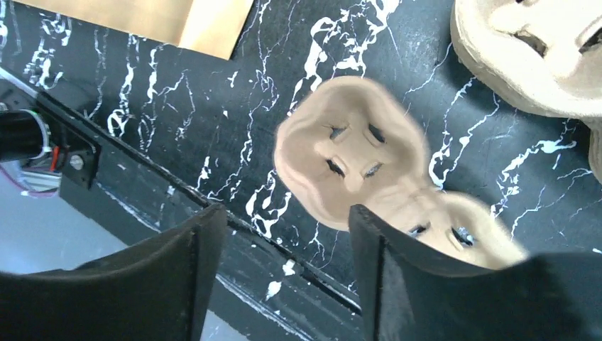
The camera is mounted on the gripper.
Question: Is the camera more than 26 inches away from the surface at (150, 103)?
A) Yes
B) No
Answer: B) No

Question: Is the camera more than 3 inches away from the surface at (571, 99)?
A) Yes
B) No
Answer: A) Yes

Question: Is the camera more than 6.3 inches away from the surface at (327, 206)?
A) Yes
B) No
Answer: A) Yes

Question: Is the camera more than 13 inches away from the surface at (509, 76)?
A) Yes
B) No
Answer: B) No

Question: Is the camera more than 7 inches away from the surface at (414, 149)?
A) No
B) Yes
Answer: B) Yes

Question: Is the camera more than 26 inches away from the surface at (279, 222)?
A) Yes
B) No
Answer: B) No

